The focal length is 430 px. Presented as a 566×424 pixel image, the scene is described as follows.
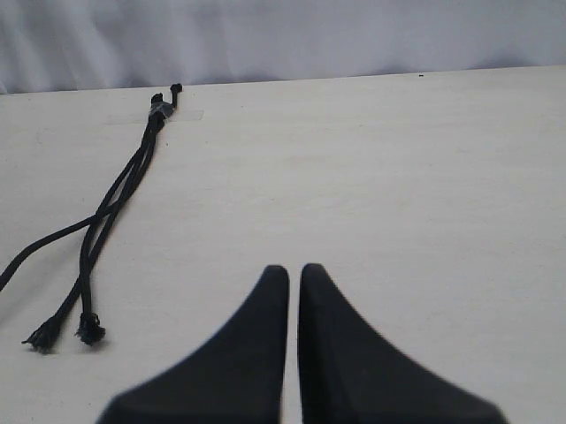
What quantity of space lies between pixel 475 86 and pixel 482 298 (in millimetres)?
400

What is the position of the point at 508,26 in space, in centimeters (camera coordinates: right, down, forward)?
(33.0, -24.4, 64.0)

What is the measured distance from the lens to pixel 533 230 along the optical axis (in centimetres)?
38.3

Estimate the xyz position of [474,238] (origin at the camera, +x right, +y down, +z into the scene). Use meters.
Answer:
(0.167, 0.038, 0.382)

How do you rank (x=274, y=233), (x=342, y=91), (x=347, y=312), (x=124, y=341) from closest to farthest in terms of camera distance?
1. (x=347, y=312)
2. (x=124, y=341)
3. (x=274, y=233)
4. (x=342, y=91)

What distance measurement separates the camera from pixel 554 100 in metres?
0.577

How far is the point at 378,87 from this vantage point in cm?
65.4

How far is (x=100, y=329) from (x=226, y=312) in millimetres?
92

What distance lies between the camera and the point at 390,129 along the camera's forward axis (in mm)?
548

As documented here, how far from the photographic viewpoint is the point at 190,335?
32.2cm

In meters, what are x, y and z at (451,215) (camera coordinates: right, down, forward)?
(0.158, 0.020, 0.407)

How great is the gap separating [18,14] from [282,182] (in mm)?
518

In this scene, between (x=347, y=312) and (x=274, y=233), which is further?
(x=274, y=233)

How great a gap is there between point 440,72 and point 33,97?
0.657m

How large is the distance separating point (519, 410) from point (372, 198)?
22.1cm

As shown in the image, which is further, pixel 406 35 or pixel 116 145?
pixel 406 35

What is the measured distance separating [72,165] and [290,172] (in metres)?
0.270

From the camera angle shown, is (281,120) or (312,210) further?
(281,120)

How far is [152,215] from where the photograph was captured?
44.2 cm

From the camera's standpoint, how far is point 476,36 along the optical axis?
652 mm

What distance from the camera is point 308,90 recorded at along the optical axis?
66.5cm

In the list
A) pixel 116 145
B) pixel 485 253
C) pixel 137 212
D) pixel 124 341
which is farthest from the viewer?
pixel 116 145

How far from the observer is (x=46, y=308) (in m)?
0.354
